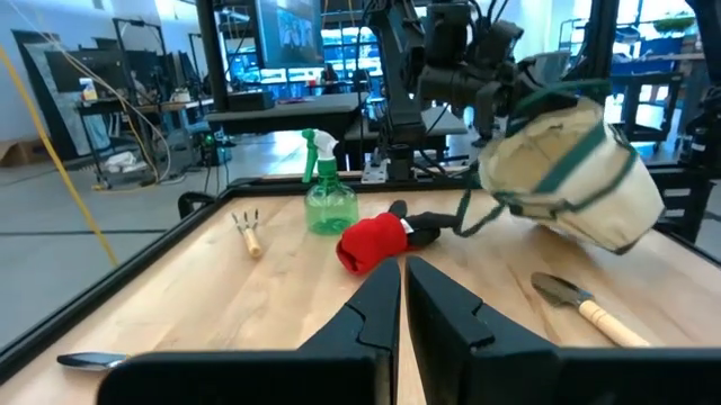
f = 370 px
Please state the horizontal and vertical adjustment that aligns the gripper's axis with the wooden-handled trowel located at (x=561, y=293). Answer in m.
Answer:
Right by 0.199 m, then down by 0.162 m.
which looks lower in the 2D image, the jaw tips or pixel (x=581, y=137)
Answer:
The jaw tips.
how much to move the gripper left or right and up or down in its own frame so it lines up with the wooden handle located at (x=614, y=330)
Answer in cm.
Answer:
Right by 21.0 cm, then down by 15.6 cm.
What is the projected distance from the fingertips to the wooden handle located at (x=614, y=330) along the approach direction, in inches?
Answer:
Approx. 6.5 in.
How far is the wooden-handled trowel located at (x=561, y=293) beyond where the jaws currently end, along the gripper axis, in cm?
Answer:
Approx. 23.3 cm.
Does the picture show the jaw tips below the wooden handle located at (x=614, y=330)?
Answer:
No.
